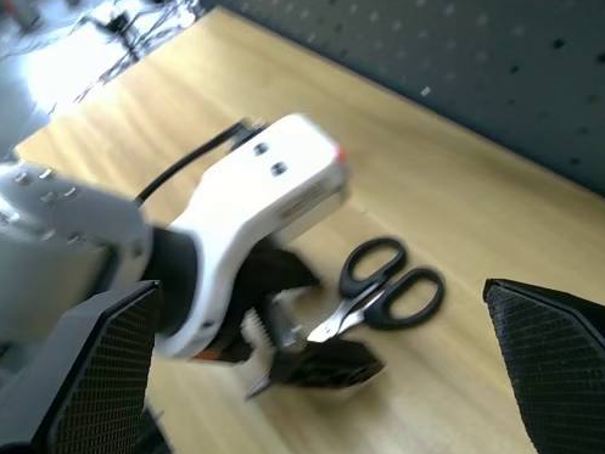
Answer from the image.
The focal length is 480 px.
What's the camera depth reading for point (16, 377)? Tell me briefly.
Its depth is about 6.3 cm.
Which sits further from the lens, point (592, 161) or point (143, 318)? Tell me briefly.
Point (592, 161) is more distant.
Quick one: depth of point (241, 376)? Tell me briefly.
Depth: 29.2 cm.
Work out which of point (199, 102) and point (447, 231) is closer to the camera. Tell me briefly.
That's point (447, 231).
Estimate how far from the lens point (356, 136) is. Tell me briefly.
Roughly 38.8 cm.
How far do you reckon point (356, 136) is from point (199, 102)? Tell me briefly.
It's about 17.9 cm.
